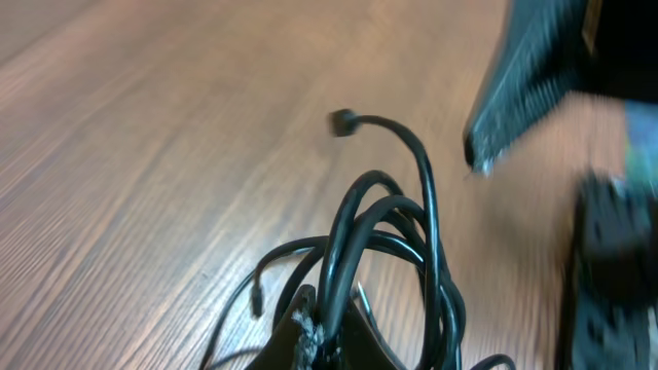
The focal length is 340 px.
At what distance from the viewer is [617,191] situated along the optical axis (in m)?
0.41

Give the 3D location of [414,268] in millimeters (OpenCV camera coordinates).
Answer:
(91, 89, 358)

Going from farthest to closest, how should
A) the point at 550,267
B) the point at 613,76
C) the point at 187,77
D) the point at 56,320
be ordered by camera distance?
the point at 187,77
the point at 550,267
the point at 56,320
the point at 613,76

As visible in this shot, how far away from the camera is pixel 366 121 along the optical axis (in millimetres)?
449

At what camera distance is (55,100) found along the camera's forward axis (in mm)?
418

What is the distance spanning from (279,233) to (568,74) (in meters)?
0.29

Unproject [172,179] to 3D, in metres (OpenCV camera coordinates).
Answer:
(-0.181, -0.007, 0.381)

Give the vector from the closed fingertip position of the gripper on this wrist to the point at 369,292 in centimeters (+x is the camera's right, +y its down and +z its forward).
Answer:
(4.2, 7.6, 24.7)

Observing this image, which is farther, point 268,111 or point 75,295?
point 268,111

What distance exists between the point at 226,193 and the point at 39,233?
0.19 m

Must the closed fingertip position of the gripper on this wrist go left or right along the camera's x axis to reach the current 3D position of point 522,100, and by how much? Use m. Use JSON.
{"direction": "right", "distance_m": 0.064}

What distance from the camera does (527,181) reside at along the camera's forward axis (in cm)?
42.6

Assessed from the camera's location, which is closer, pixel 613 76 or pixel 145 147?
pixel 613 76

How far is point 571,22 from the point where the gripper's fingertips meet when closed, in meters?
0.12

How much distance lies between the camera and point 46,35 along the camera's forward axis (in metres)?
0.47

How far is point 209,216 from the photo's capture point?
36.5 cm

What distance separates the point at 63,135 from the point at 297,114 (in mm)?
282

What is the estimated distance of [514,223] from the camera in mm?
395

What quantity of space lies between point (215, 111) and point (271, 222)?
0.17m

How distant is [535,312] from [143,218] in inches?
16.80

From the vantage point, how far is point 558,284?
364 millimetres

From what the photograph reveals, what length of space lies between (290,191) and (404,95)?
22.3 cm

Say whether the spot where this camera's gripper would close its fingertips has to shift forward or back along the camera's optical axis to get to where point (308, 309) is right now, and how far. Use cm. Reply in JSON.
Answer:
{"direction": "back", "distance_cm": 1.8}

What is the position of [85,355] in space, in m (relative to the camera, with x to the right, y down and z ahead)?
(-0.217, 0.151, 0.293)

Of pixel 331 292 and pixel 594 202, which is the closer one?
pixel 331 292

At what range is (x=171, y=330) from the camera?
309mm

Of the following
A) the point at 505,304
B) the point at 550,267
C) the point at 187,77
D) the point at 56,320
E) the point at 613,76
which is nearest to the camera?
the point at 613,76
